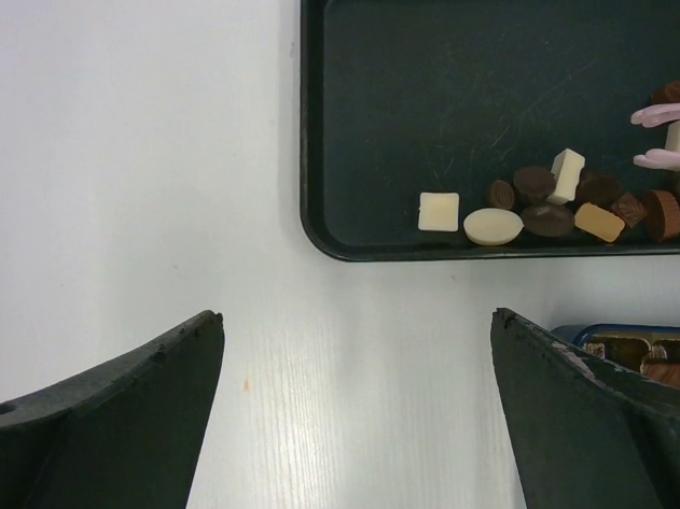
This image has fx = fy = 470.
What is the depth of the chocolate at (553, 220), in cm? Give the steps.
Real size ≈ 3.4 cm
Endpoints: (523, 220), (573, 220)
Size in the image = 573 − 523 = 50 px
Depth = focal length × real size ÷ size in the image = 470 × 3.4 ÷ 50 = 32.0 cm
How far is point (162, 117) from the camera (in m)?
0.366
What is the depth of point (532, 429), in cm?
11.2
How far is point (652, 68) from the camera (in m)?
0.357
